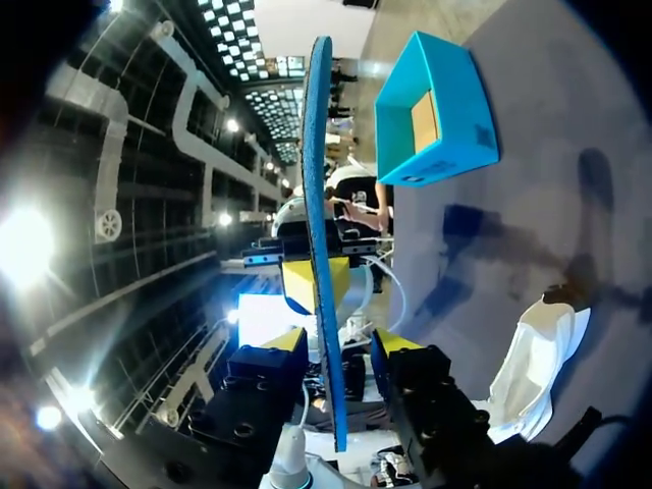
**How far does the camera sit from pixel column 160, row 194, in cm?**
Somewhere near 380.9 cm.

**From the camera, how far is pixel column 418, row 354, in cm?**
8.5 cm.

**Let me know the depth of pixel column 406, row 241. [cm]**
75.7 cm, roughly.

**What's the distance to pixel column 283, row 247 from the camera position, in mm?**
The camera is 207 mm from pixel column 283, row 247.

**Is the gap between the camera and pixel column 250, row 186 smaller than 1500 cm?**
Yep

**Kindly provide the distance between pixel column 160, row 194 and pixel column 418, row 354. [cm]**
Roughly 603.7 cm in a straight line.

